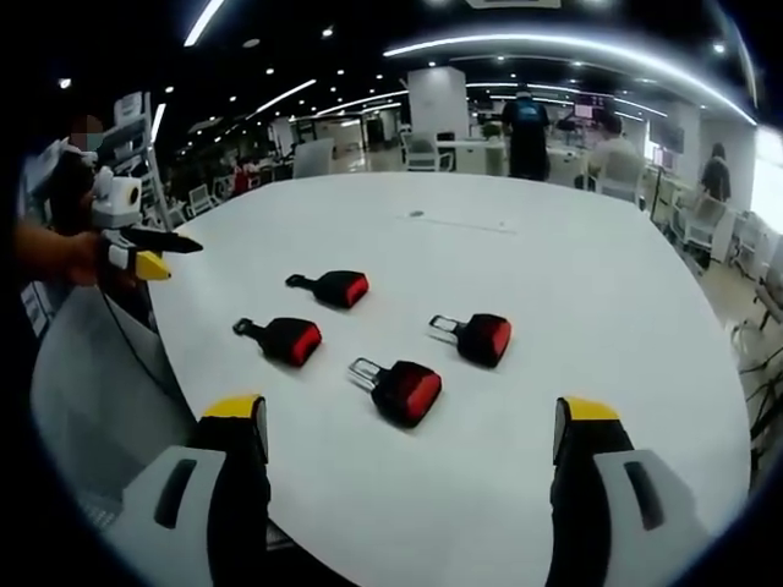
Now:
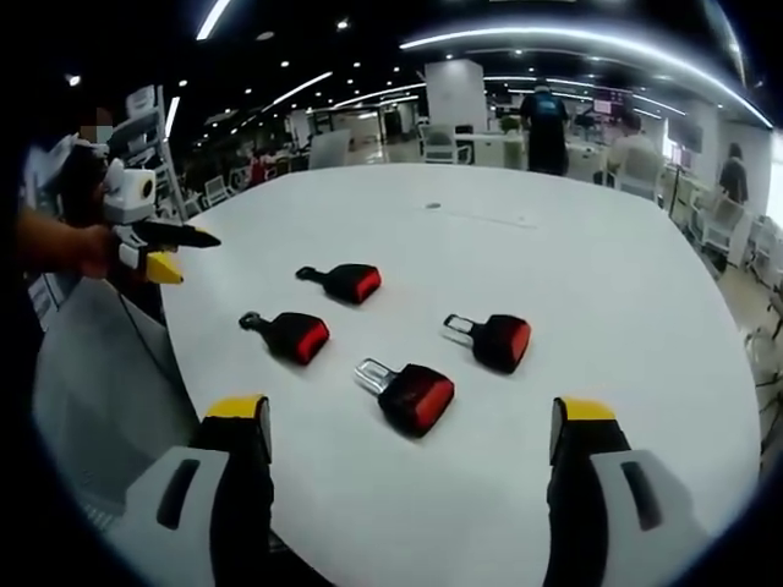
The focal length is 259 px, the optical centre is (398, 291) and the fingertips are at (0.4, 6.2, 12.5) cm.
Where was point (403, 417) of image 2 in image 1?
[395, 409]
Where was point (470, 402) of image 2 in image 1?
[457, 395]
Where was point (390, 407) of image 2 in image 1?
[383, 402]
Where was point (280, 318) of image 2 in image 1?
[273, 324]
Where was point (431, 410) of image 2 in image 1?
[421, 403]
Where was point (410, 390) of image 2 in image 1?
[401, 385]
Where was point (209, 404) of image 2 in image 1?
[206, 405]
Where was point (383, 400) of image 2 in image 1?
[376, 396]
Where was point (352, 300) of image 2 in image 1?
[343, 304]
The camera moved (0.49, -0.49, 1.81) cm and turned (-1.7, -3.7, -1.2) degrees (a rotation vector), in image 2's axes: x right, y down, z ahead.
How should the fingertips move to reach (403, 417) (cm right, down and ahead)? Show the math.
Match in image 1: (395, 409)
Lens distortion: small
With the camera's turn undone = (395, 409) rotated by (1.7, 3.7, 1.2) degrees = (409, 400)
Parallax in y = 400 - 417 = -17 px
Pixels from centre = 400 - 291 = 109 px
Depth = (focal length * move down - pixels from centre * move ahead) / parallax = (259 * (-0.49) - 109 * 1.81) / (-17) = (-126.91 - 197.29) / (-17) = -324.2 / (-17) = 19.1 cm
Right of the camera ~ 0.4 cm
Down from the camera ~ 10.1 cm
From the fingertips = (right, down, depth) - fingertips = (0.4, 10.1, 19.1) - (0.4, 6.2, 12.5) = (0.0, 3.9, 6.6) cm
Between the fingers? no
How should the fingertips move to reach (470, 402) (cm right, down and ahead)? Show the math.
Match in image 1: (457, 395)
Lens distortion: too large to triangulate
Depth ~ 20.6 cm
Right of the camera ~ 6.3 cm
Down from the camera ~ 9.8 cm
From the fingertips = (right, down, depth) - fingertips = (6.3, 9.8, 20.6) - (0.4, 6.2, 12.5) = (5.9, 3.6, 8.1) cm
Between the fingers? no
